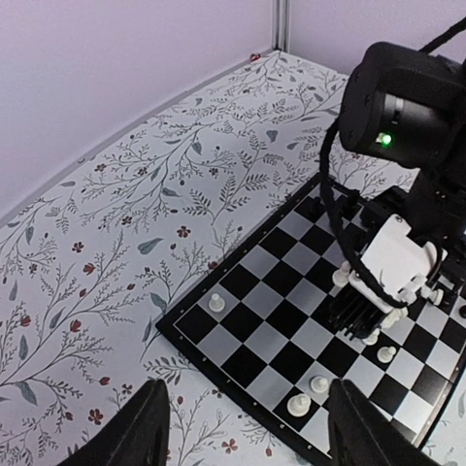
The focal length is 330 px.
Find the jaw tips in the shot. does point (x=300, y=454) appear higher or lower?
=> Lower.
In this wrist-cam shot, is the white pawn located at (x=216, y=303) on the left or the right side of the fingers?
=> Left.
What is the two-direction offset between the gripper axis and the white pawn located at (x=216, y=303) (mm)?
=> 30 millimetres left, 112 millimetres down.
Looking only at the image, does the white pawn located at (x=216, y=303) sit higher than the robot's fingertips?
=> Yes.
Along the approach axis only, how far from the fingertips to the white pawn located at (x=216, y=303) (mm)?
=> 189 millimetres.
